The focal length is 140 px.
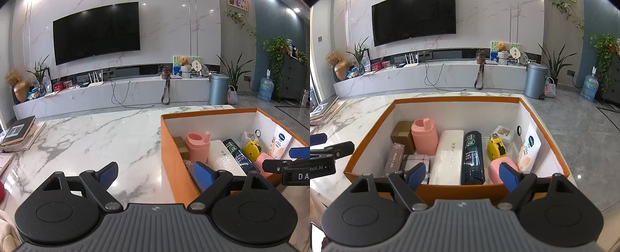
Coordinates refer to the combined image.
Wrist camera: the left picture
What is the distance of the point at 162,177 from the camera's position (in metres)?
0.31

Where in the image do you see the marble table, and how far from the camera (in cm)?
(87,139), 45.1 cm

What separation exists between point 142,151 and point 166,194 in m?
0.15

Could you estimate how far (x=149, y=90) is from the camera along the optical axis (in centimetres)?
177.2

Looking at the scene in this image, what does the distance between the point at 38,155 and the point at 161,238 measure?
52.6cm

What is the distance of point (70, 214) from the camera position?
4.7 cm

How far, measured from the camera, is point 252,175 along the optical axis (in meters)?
0.08

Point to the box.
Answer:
[170, 155]

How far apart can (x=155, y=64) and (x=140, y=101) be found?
22.06 inches

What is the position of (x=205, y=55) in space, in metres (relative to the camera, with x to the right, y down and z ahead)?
(0.721, -1.079, 1.833)

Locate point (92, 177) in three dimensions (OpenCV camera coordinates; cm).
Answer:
(-4.2, 3.2, 8.6)

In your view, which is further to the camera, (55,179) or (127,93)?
(127,93)

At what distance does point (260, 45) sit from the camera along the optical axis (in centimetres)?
172.5

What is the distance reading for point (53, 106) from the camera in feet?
5.53

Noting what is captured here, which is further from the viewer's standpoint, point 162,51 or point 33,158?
point 162,51

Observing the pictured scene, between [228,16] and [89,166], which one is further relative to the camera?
[228,16]

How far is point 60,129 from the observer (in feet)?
1.72

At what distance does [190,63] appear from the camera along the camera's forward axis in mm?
1842

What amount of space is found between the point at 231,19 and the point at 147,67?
5.245 ft
